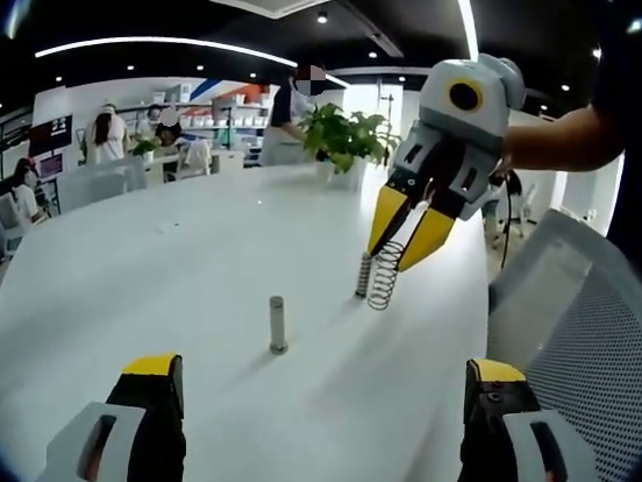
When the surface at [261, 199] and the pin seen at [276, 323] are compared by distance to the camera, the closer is the pin seen at [276, 323].
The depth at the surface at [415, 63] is 376 cm.
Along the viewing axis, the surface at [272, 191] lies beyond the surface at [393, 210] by 65 cm.
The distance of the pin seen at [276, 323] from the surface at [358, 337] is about 9 cm.
